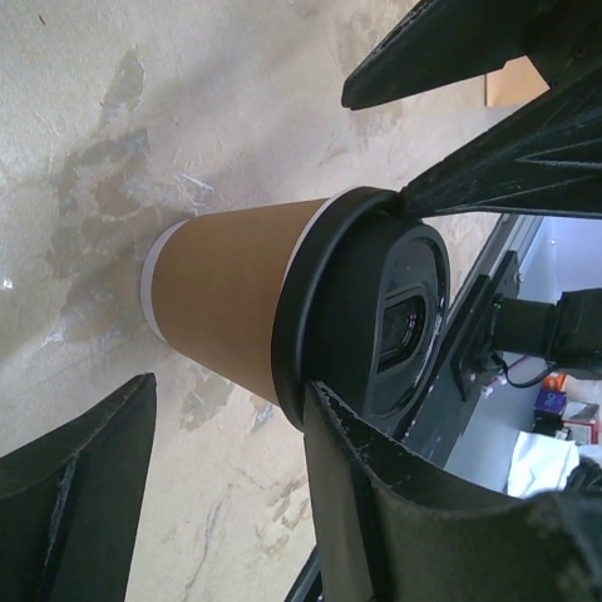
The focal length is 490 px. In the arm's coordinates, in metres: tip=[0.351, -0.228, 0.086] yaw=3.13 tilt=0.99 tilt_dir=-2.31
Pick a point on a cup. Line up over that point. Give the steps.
Cup: at (221, 307)
Spot straight below the gripper: (97, 341)
Gap right in the picture ≈ 0.014 m
Gap up in the picture ≈ 0.019 m
Picture right, in the arm's axes = (cos(yaw), sin(yaw)) = (cos(3.13), sin(3.13)) = (-1.000, 0.012)
Picture up, in the arm's axes = (-sin(yaw), cos(yaw)) = (-0.012, -1.000)
Move = gap right × picture right + gap up × picture up = 0.014 × (-1.000, 0.012) + 0.019 × (-0.012, -1.000) = (-0.014, -0.019) m
Target = tip + move = (0.351, -0.228) + (-0.014, -0.019) = (0.337, -0.247) m
Distance to move = √((-0.014)² + (-0.019)²) = 0.024 m
Lined up already (within 0.02 m)? 0.024 ≥ 0.02, so no
